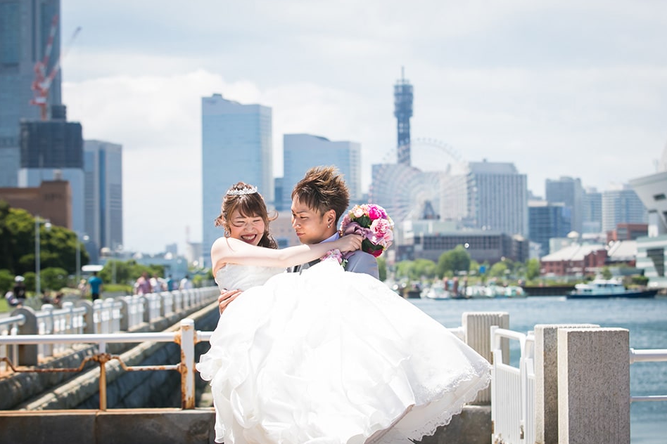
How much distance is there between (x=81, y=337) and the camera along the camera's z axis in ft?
31.0

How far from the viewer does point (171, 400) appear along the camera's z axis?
3089cm

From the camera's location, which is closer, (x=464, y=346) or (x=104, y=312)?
(x=464, y=346)

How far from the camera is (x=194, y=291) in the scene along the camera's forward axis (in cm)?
5823

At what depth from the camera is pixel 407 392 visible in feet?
16.7

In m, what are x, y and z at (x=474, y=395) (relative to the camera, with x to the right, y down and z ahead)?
(0.77, 0.95, 5.67)

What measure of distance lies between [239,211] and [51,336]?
170 inches

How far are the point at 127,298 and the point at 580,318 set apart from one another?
54441 millimetres

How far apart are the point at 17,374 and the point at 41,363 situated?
2.16 metres

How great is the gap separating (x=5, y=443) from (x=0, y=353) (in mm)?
5633

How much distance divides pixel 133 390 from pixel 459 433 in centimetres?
1541

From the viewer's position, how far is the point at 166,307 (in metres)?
39.9

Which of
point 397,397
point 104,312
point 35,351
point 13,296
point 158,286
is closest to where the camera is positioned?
point 397,397

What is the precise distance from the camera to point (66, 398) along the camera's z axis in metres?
16.4

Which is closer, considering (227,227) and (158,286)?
(227,227)

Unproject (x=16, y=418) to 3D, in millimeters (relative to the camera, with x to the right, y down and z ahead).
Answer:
(-3029, 1880, 10075)

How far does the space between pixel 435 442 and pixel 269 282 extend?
478 cm

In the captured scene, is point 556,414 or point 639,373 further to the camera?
point 639,373

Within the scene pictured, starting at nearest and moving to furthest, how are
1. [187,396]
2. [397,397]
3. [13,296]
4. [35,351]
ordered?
[397,397] → [187,396] → [35,351] → [13,296]

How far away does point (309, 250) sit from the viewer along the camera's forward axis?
5749 millimetres

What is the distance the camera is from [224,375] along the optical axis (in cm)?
535

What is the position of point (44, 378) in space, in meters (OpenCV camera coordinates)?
(-4.60, 2.50, 16.79)

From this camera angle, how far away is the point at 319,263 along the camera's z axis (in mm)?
5736
